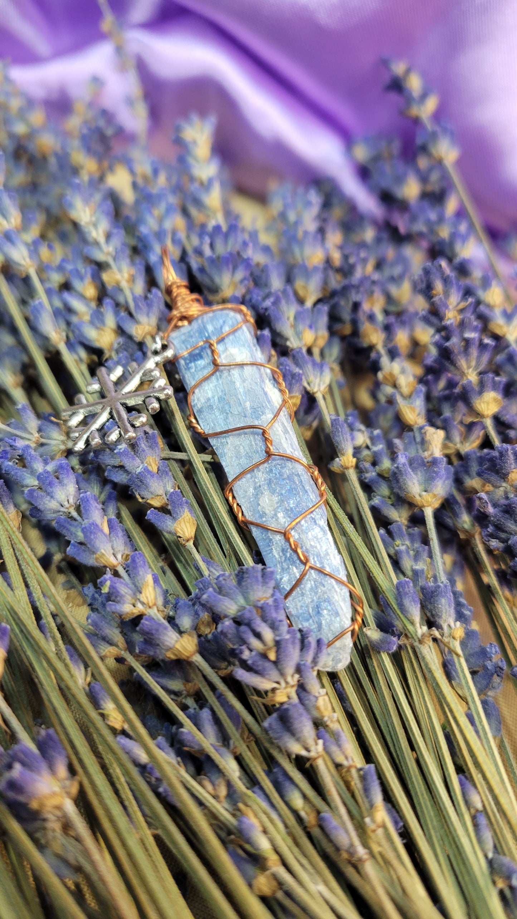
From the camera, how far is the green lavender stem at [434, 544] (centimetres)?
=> 11 centimeters, roughly.
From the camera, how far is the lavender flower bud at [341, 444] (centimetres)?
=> 11 centimeters, roughly.
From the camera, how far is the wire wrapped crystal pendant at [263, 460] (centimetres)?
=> 11 centimeters, roughly.
